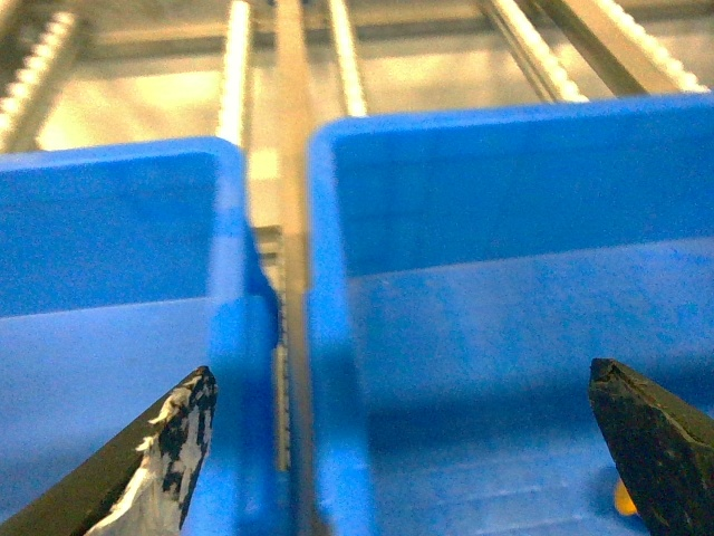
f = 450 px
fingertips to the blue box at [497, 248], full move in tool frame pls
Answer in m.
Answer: Right: 0.11 m, down: 0.10 m, forward: 0.28 m.
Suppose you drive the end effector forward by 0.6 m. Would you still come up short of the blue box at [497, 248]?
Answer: No.
